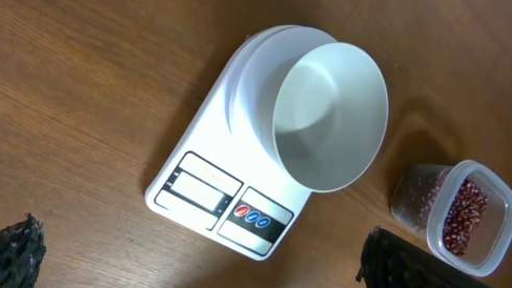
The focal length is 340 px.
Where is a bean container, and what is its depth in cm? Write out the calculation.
Position in the image: (475, 210)
Opposite edges: (400, 181), (511, 237)
Size in the image = √((511 - 400)² + (237 - 181)²) = 124 px
Actual size ≈ 16.4 cm
Depth = focal length · actual size / size in the image = 340 · 16.4 / 124 = 45.0 cm
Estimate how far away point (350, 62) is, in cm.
28.4
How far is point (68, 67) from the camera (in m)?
0.265
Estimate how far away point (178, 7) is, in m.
0.293
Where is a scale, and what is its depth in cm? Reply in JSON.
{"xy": [223, 190], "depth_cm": 31.4}
